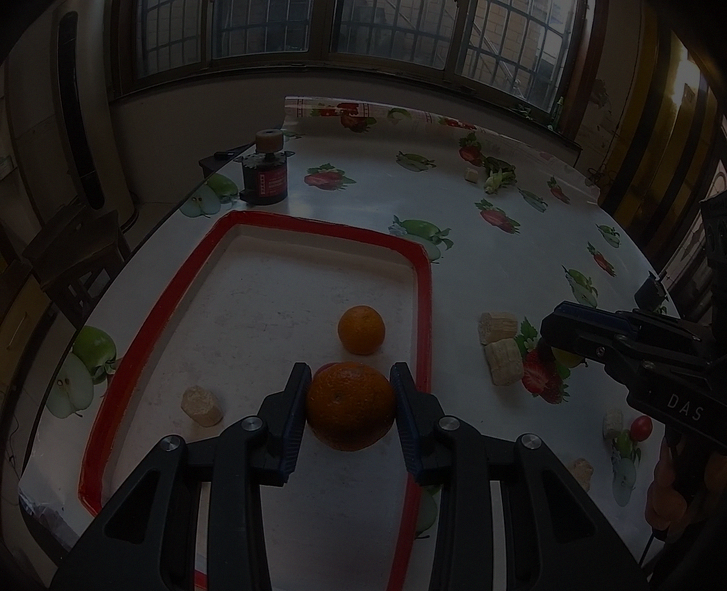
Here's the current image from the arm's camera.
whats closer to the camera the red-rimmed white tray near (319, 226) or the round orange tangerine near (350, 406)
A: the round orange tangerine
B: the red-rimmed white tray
A
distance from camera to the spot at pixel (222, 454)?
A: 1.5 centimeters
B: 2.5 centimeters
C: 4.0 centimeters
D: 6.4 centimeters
D
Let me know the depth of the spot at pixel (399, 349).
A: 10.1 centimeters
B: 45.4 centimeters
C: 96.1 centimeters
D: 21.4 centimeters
D
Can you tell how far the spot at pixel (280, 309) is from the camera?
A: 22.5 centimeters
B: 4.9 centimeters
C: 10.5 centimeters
A
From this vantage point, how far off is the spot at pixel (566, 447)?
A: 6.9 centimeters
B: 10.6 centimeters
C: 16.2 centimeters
C
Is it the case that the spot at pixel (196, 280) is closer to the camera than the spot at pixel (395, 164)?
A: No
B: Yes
B
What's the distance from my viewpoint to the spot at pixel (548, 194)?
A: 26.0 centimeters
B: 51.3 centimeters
B
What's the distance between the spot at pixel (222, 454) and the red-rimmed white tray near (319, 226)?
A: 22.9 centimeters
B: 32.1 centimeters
A
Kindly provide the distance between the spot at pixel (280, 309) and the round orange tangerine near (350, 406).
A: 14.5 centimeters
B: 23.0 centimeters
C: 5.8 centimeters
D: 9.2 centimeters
A
